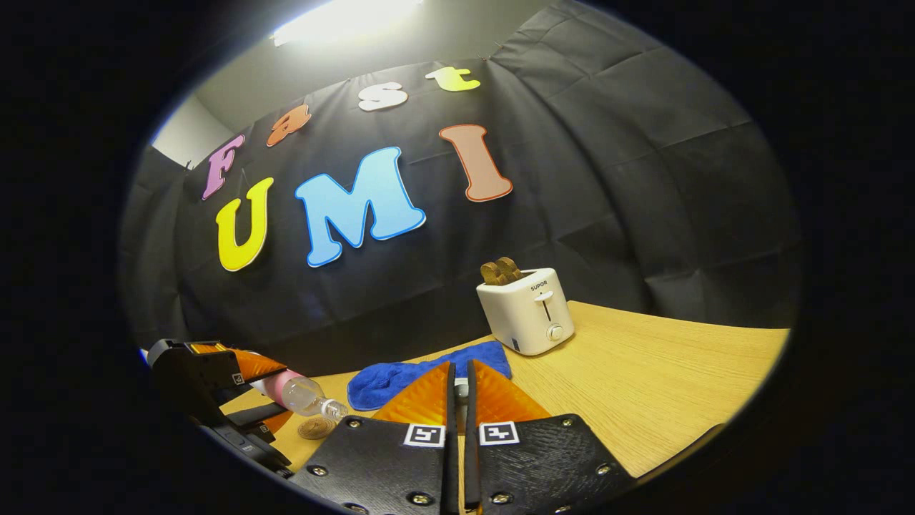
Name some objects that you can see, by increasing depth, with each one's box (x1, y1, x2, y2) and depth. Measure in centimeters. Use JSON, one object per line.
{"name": "blue cloth", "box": [347, 340, 511, 411], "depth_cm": 30.3}
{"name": "white toaster", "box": [476, 268, 575, 355], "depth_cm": 30.7}
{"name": "blue letter M", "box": [295, 147, 426, 268], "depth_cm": 50.3}
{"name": "brown letter I", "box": [439, 124, 513, 202], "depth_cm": 55.5}

